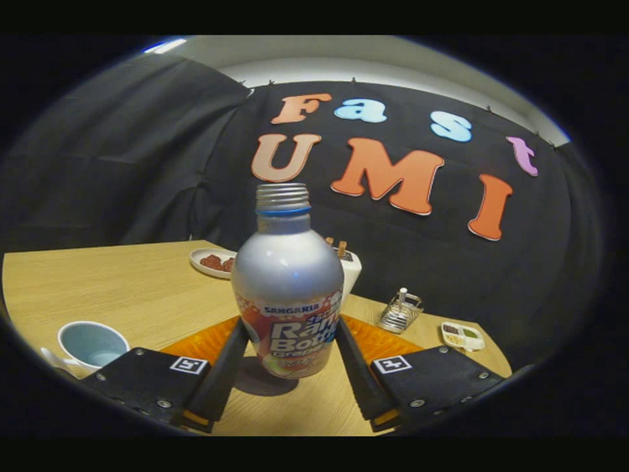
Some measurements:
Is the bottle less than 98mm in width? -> Yes
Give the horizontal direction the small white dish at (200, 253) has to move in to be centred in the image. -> right
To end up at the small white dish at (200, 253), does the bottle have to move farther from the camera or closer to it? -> farther
